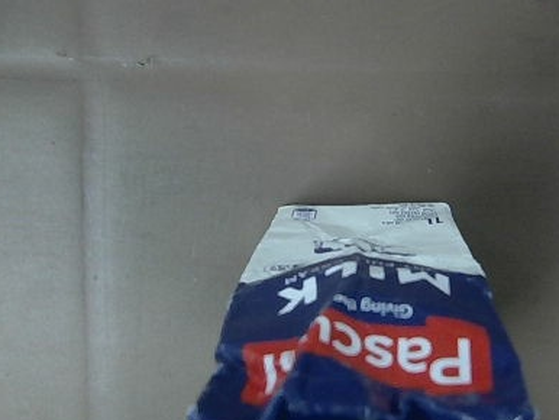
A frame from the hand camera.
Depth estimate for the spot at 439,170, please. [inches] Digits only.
11.2
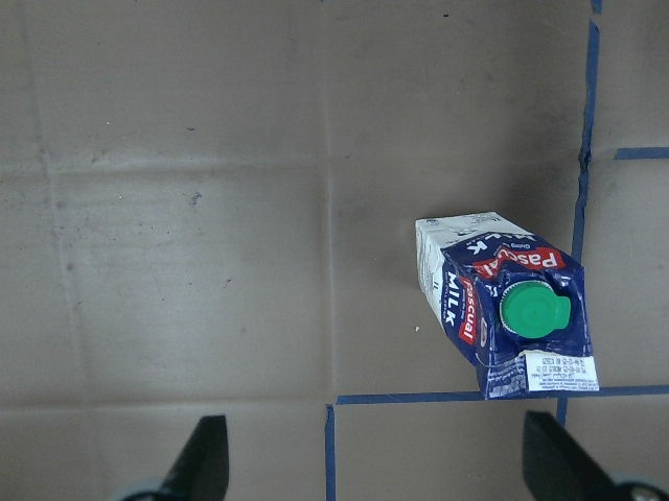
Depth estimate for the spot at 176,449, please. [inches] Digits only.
19.8
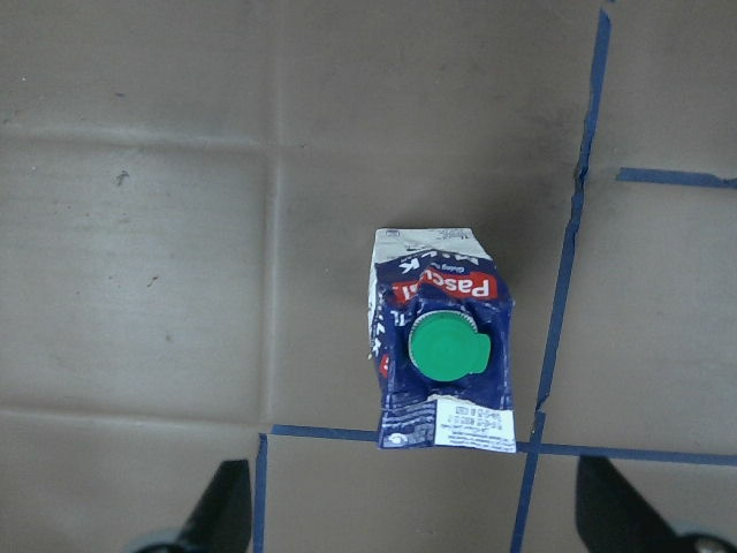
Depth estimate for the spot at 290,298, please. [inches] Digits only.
17.2
